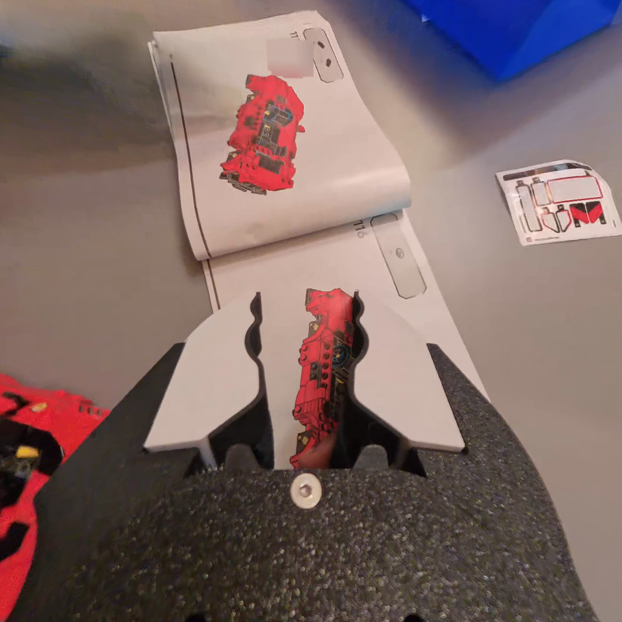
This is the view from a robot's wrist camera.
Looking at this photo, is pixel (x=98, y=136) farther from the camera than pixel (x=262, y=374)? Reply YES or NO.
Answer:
YES
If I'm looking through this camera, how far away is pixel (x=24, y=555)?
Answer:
It's roughly 0.094 metres from the lens.
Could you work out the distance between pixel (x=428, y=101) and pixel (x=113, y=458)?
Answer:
About 0.258 metres apart.
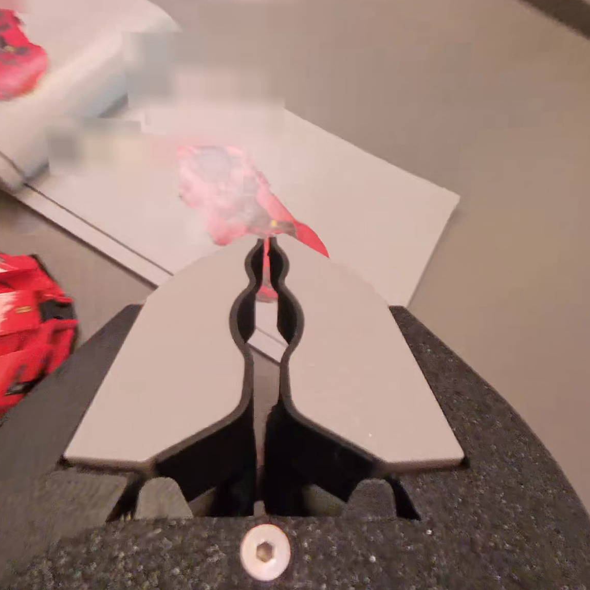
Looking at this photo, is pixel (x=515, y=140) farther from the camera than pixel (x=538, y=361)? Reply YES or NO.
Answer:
YES
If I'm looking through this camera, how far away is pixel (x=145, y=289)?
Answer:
It's roughly 0.181 metres from the lens.
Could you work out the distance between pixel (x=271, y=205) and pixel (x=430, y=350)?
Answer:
About 0.138 metres apart.
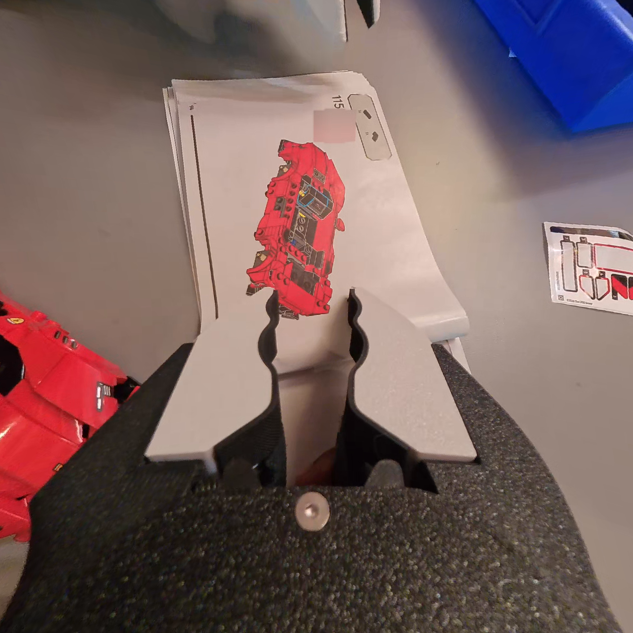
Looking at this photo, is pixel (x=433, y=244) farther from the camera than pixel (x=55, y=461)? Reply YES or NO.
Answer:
YES
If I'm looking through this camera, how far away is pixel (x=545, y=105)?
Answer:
It's roughly 0.210 metres from the lens.
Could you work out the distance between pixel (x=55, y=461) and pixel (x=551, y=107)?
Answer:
About 0.349 metres apart.
